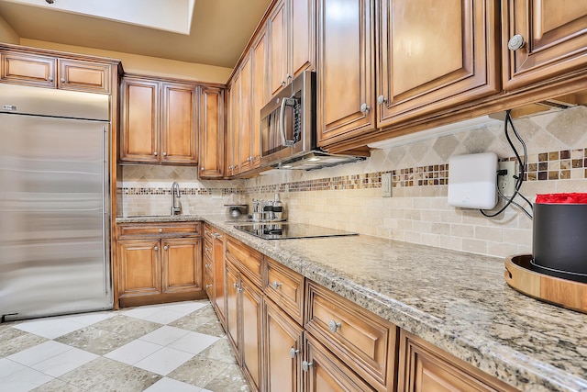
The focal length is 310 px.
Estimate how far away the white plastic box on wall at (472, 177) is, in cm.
107.7
